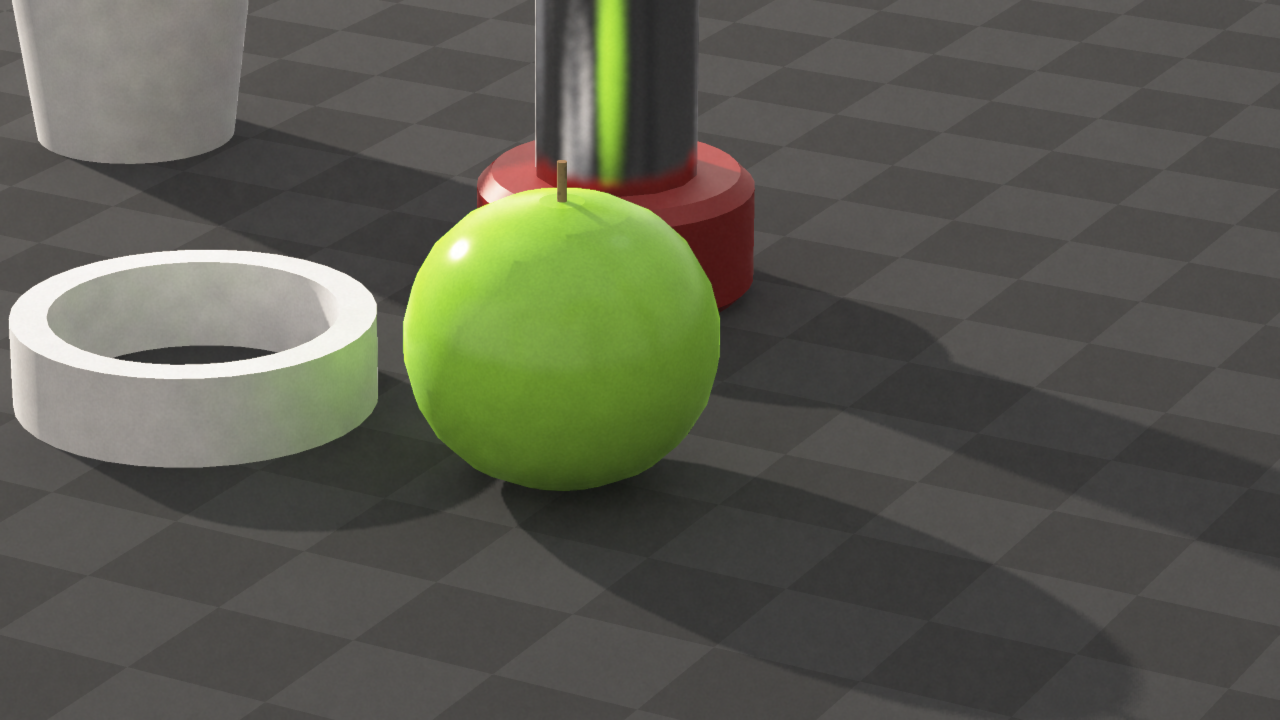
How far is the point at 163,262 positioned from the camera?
44.46 inches

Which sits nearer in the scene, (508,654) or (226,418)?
(508,654)

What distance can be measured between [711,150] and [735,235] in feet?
0.132

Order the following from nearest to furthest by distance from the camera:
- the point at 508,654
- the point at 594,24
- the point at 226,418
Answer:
the point at 508,654 < the point at 226,418 < the point at 594,24

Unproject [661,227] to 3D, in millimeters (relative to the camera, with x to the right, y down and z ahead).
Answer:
(5, -33, 1033)

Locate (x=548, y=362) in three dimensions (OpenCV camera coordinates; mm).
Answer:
(-22, 1, 1006)

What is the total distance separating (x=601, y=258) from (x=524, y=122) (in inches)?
12.38

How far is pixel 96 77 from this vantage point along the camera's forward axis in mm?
1268

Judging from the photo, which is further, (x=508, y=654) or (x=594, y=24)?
(x=594, y=24)

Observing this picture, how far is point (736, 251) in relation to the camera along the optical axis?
1.158 m

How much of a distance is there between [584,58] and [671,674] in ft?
0.794

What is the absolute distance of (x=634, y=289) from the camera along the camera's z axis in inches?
39.82

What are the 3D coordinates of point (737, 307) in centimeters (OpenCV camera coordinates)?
(2.7, -1.5, 116.9)

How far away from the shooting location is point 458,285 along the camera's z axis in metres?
1.017

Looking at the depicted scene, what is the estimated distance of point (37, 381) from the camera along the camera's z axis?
1070 mm

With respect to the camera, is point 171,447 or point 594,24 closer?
point 171,447

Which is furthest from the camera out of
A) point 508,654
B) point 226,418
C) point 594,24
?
point 594,24

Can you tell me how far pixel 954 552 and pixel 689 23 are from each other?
200 millimetres

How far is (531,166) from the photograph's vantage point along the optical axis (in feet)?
3.846

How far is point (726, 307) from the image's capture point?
1165 millimetres

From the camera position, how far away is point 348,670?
0.950 m

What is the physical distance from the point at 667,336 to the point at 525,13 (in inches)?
17.12

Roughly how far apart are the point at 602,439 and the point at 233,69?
0.318 metres
